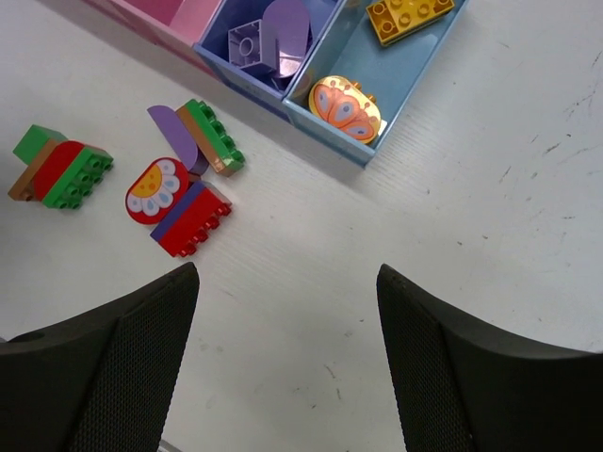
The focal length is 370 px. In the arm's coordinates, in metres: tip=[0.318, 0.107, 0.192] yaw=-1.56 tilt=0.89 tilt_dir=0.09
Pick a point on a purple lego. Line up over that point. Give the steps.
Purple lego: pixel (252, 41)
Spot straight below the gripper: (313, 249)
Error right in the picture ~ -0.044 m
Error up in the picture ~ 0.158 m
Picture right, in the arm's axes = (cos(yaw), sin(yaw)) = (cos(-1.56), sin(-1.56)) = (0.011, -1.000)
Picture up, in the arm's axes = (-sin(yaw), cos(yaw)) = (1.000, 0.011)
Move = error right * picture right + error up * picture up = -0.044 * (0.011, -1.000) + 0.158 * (1.000, 0.011) = (0.158, 0.046) m
Target = tip + move = (0.318, 0.107) + (0.158, 0.046) = (0.476, 0.153) m
Length of the move = sqrt(0.158**2 + 0.046**2) = 0.165 m
Lined up before moving (within 0.02 m)? 0.165 >= 0.02, so no
